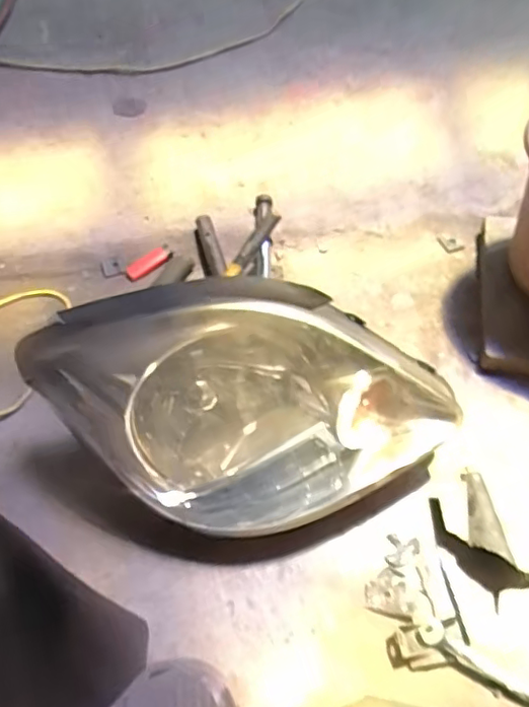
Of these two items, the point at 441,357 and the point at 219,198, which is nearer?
the point at 441,357

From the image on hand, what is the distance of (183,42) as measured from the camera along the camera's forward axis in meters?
1.118

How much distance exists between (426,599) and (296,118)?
807 millimetres

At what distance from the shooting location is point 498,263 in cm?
88.4

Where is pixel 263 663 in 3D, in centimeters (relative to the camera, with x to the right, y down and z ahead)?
(0.0, 30.2, 58.9)

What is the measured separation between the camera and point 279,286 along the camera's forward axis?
0.590 m

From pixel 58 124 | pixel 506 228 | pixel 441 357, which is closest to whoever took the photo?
pixel 441 357

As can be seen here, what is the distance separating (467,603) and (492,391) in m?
0.279

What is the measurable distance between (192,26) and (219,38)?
74mm

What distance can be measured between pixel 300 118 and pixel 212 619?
826mm

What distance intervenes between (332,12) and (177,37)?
309 millimetres

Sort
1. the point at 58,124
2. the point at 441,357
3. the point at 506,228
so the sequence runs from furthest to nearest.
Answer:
the point at 58,124
the point at 506,228
the point at 441,357

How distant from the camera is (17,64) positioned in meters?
1.031

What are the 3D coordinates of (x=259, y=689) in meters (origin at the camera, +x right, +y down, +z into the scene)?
(-0.004, 0.319, 0.577)

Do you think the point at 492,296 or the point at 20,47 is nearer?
the point at 492,296

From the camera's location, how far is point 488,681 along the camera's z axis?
1.883 ft

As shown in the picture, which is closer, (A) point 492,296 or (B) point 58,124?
(A) point 492,296

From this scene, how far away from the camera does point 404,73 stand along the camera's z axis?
43.93 inches

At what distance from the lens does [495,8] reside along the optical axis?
1206mm

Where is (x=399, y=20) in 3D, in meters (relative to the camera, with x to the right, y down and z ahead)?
(0.272, -0.667, 1.161)

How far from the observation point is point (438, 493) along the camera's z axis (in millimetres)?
680

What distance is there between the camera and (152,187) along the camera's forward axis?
3.173ft

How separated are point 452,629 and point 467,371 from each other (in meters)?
0.330
